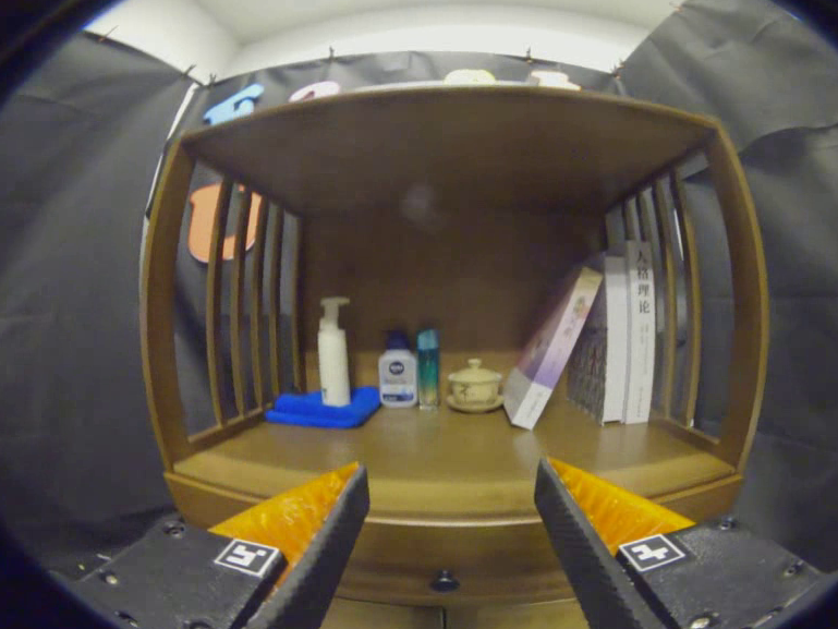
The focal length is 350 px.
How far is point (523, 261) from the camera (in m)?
0.61
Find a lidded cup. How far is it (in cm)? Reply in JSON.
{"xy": [474, 385], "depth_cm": 54.3}
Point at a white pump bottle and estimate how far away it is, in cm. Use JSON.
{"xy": [334, 352], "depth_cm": 55.1}
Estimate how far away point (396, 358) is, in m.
0.58
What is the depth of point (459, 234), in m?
0.61
